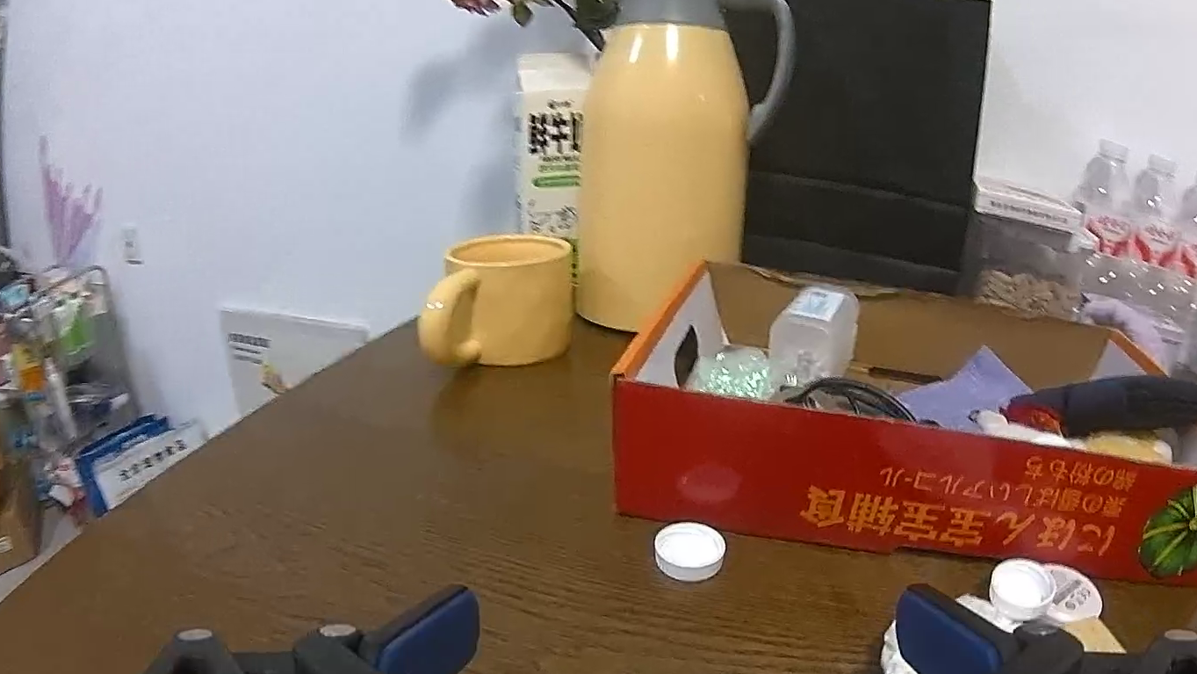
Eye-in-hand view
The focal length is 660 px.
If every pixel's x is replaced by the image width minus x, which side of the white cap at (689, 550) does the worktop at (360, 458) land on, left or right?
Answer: right
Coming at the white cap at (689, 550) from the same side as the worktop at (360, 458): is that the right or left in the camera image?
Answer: left
